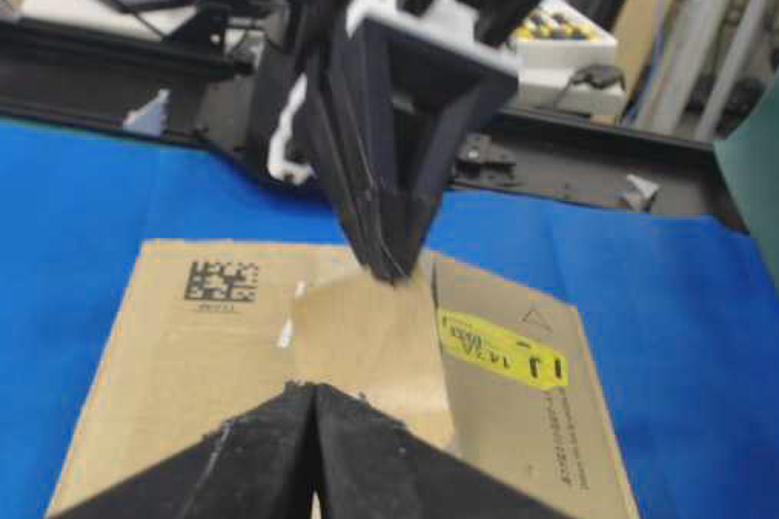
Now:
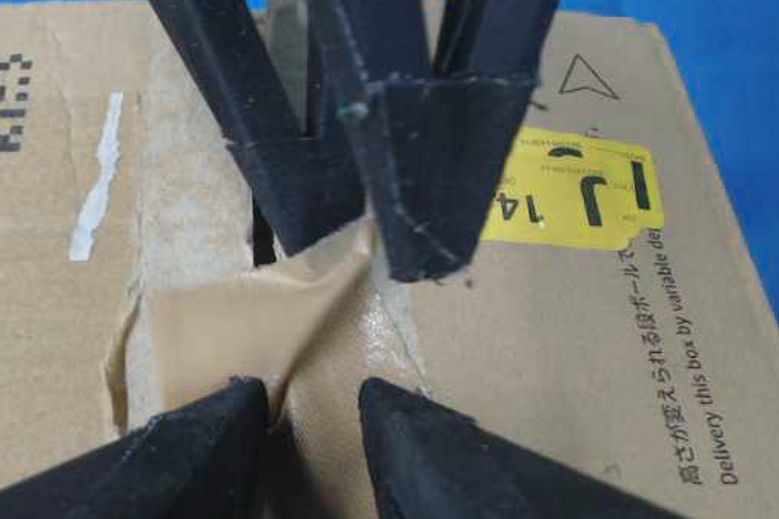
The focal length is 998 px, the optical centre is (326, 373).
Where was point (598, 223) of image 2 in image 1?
[536, 377]
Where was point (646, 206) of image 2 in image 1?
[559, 377]
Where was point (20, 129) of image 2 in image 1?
[253, 294]
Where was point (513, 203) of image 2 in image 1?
[497, 357]
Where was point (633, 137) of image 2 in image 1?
[557, 349]
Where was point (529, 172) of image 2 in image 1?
[504, 346]
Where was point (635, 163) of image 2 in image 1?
[556, 359]
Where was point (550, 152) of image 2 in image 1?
[516, 343]
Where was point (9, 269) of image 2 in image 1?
[248, 348]
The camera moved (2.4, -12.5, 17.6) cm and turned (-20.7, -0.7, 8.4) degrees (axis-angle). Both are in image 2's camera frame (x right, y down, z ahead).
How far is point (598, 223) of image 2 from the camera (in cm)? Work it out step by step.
Match in image 1: (536, 377)
Lens distortion: small
Corrected for the turn = (536, 377) rotated by (20.7, 0.7, -8.4) degrees = (535, -34)
Parallax in y = -34 - 223 = -257 px
Pixels from centre = -34 - 373 = -407 px
Depth = (focal length * move down - pixels from centre * move ahead) / parallax = (998 * (-12.5) - (-407) * 17.6) / (-257) = (-12475 - (-7163.2)) / (-257) = -5311.8 / (-257) = 20.7 cm
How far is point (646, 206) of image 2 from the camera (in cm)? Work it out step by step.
Match in image 1: (559, 377)
Lens distortion: small
Corrected for the turn = (559, 377) rotated by (20.7, 0.7, -8.4) degrees = (560, -38)
Parallax in y = -38 - 206 = -244 px
Pixels from centre = -38 - 373 = -411 px
Depth = (focal length * move down - pixels from centre * move ahead) / parallax = (998 * (-12.5) - (-411) * 17.6) / (-244) = (-12475 - (-7233.6)) / (-244) = -5241.4 / (-244) = 21.5 cm
